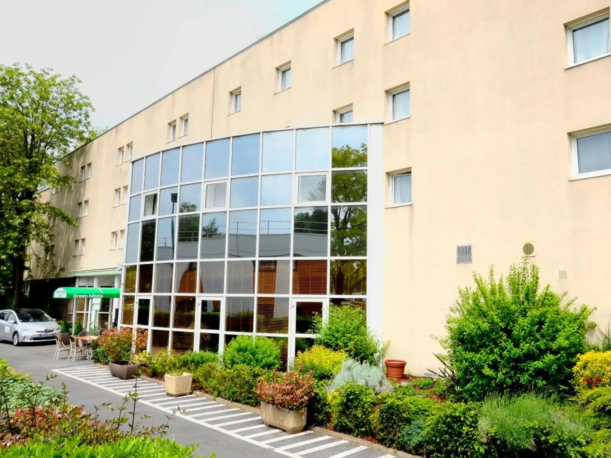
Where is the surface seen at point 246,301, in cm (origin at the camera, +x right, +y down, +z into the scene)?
(-185, 231, 1631)

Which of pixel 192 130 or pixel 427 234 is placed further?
pixel 192 130

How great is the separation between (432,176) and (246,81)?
34.9 feet

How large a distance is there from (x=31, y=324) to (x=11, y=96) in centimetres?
1562

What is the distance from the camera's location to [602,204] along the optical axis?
1026 centimetres

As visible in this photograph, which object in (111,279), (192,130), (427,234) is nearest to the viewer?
(427,234)

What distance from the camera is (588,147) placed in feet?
35.5

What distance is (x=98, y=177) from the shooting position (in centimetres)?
3255

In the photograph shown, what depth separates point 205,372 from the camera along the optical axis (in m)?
14.3

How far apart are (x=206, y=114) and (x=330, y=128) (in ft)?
29.8

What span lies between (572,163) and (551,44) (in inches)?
119

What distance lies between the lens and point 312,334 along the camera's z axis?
14.8 m

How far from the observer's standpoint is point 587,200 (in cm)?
1051

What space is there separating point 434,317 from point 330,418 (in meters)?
4.50

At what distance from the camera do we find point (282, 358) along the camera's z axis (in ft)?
50.1

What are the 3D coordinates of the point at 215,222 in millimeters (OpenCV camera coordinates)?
(-3043, -222, 17560)

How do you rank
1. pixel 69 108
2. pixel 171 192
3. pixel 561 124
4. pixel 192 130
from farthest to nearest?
pixel 69 108 → pixel 192 130 → pixel 171 192 → pixel 561 124

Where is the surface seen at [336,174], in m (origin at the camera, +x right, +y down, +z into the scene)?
(1.00, -1.74, 15.73)

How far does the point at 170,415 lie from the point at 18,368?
9314 mm

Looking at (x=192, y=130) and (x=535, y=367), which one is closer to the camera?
(x=535, y=367)

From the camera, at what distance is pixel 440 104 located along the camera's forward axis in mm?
13806

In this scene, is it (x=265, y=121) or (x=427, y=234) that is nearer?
(x=427, y=234)

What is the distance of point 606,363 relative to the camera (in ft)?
28.3
